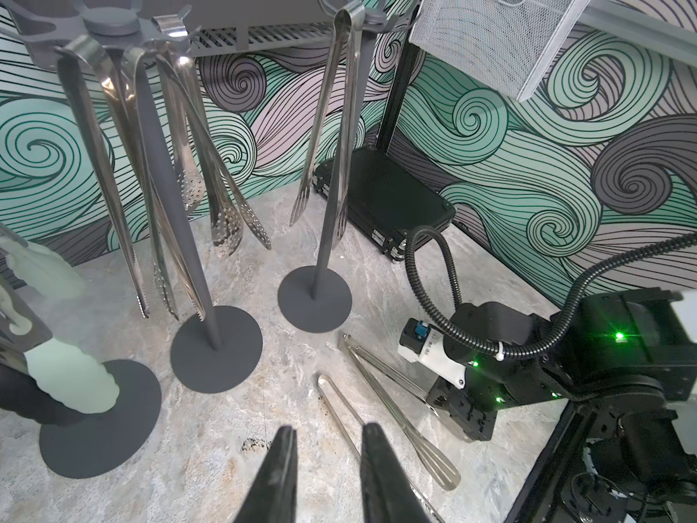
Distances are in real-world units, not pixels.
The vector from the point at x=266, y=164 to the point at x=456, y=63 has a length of 45 cm.
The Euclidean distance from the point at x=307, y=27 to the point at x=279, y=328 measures 43 cm.
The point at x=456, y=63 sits 63 cm from the camera.
